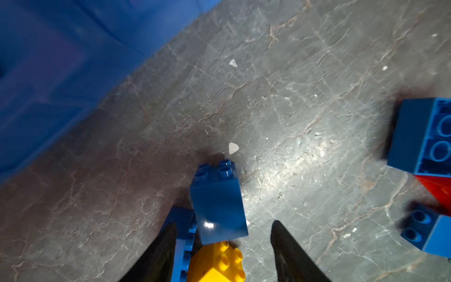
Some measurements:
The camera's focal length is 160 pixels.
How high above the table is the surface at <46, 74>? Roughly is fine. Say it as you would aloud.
Six centimetres
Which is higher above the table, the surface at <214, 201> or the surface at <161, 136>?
The surface at <214, 201>
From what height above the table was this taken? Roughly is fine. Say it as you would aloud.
Twelve centimetres
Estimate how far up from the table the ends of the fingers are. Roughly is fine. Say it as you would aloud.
Four centimetres
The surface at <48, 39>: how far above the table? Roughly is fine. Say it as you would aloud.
Six centimetres
